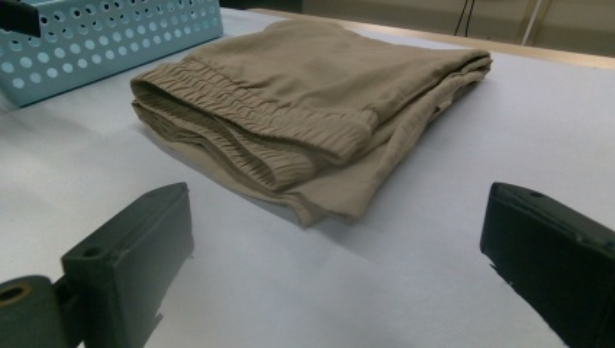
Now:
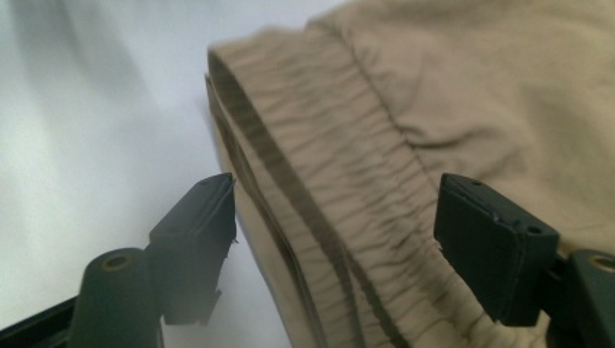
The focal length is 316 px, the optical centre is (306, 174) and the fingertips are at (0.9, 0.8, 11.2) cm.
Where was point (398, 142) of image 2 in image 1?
[236, 87]
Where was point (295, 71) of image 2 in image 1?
[177, 73]
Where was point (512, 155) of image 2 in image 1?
[296, 82]
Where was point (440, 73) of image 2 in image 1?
[254, 66]
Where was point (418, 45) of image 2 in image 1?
[239, 59]
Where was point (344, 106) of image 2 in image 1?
[206, 80]
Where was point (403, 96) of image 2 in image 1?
[234, 72]
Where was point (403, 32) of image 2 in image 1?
[230, 56]
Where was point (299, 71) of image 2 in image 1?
[179, 72]
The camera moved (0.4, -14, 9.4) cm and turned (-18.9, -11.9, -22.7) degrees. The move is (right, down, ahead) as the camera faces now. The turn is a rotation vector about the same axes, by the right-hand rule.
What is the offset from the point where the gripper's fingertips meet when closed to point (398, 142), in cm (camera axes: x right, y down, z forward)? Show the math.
Same point in image 1: (236, 87)
Lens distortion: small
Without the rotation = (236, 87) rotated by (18.9, 11.9, 22.7) degrees = (363, -48)
Shift in y = -48 - 142 = -190 px
Pixels from centre = -48 - 174 = -222 px
Depth = (focal length * move down - pixels from centre * move ahead) / shift = (316 * (-14) - (-222) * 9.4) / (-190) = (-4424 - (-2086.8)) / (-190) = -2337.2 / (-190) = 12.3 cm
Right of the camera = (x - centre x) * depth / focal length = (398 - 306) * 12.3 / 316 = 3.6 cm
Down from the camera = (y - centre y) * depth / focal length = (142 - 174) * 12.3 / 316 = -1.2 cm
From the fingertips = (right, down, depth) - fingertips = (3.6, -1.2, 12.3) - (0.9, 0.8, 11.2) = (2.7, -2.0, 1.1) cm
Between the fingers? no
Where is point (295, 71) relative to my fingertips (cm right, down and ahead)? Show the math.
Same point in image 1: (177, 73)
Lens distortion: small
Without the rotation = (177, 73) rotated by (18.9, 11.9, 22.7) degrees = (307, -88)
Shift in y = -88 - 71 = -159 px
Pixels from centre = -88 - 174 = -262 px
Depth = (focal length * move down - pixels from centre * move ahead) / shift = (316 * (-14) - (-262) * 9.4) / (-159) = (-4424 - (-2462.8)) / (-159) = -1961.2 / (-159) = 12.3 cm
Right of the camera = (x - centre x) * depth / focal length = (295 - 306) * 12.3 / 316 = -0.4 cm
Down from the camera = (y - centre y) * depth / focal length = (71 - 174) * 12.3 / 316 = -4.0 cm
From the fingertips = (right, down, depth) - fingertips = (-0.4, -4.0, 12.3) - (0.9, 0.8, 11.2) = (-1.3, -4.8, 1.1) cm
Between the fingers? no
